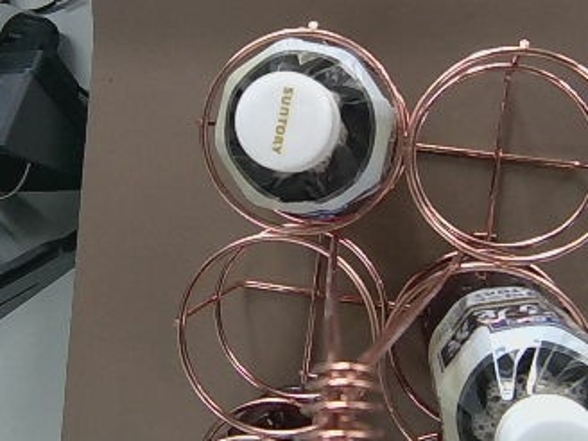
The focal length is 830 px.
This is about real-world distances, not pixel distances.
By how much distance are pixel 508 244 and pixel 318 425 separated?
0.672ft

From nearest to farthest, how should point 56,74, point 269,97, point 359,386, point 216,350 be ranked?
1. point 269,97
2. point 359,386
3. point 216,350
4. point 56,74

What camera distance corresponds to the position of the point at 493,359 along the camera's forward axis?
0.897ft

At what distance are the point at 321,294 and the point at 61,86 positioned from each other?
8.25 inches

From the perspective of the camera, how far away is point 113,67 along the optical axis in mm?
475

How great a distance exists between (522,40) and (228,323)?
0.223 meters

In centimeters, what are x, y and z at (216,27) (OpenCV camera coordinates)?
(-4.4, -10.9, 46.4)

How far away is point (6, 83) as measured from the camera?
1.549ft

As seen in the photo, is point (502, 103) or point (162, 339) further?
point (162, 339)

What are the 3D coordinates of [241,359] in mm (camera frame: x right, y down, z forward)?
(-30, 78, 476)

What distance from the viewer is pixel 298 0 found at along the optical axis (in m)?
0.456

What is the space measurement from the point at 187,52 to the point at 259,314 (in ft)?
0.504

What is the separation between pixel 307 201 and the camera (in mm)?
282

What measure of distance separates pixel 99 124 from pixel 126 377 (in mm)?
147

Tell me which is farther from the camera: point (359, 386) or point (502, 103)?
point (502, 103)

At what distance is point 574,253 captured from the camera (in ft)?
1.455

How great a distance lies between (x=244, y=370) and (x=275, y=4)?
0.206 m

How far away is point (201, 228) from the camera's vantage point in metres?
0.474

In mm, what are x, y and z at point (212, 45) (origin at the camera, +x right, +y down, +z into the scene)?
(-46, -99, 465)

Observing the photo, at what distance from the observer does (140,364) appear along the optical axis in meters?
0.486

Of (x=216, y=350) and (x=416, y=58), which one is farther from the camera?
(x=216, y=350)

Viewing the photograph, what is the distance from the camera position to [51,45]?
553 mm

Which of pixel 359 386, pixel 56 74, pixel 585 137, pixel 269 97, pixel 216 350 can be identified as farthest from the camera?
pixel 56 74
